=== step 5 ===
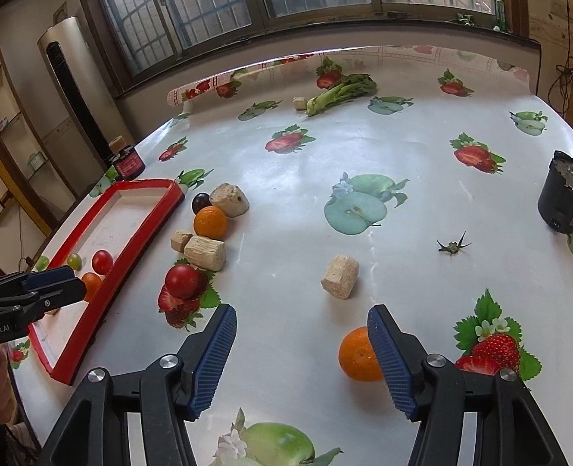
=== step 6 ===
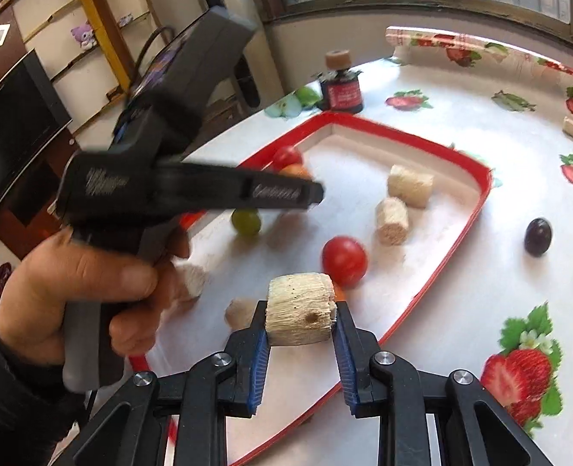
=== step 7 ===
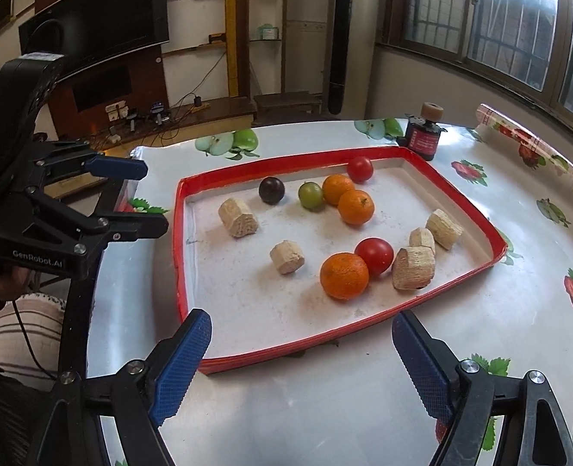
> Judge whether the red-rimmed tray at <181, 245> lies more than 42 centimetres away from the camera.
no
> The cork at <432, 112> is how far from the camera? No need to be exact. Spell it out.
thirty-two centimetres
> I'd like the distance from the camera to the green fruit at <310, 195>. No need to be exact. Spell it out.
twenty-seven centimetres
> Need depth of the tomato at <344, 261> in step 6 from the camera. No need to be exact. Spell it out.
sixteen centimetres
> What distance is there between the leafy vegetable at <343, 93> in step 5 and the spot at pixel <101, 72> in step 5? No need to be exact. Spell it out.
two hundred thirteen centimetres
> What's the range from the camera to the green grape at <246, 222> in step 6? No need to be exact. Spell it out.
twenty-two centimetres
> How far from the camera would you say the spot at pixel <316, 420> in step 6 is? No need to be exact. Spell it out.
thirteen centimetres
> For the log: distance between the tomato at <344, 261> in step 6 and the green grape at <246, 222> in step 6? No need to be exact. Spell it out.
nine centimetres
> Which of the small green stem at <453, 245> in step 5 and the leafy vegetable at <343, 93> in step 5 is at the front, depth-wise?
the small green stem
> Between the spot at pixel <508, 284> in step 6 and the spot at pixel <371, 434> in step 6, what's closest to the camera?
the spot at pixel <371, 434> in step 6
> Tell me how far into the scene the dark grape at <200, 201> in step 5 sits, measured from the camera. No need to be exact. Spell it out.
twenty-nine centimetres
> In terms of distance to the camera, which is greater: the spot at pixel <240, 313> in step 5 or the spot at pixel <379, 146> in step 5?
the spot at pixel <379, 146> in step 5
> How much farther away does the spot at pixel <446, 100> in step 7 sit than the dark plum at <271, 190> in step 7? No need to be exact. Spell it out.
one hundred one centimetres
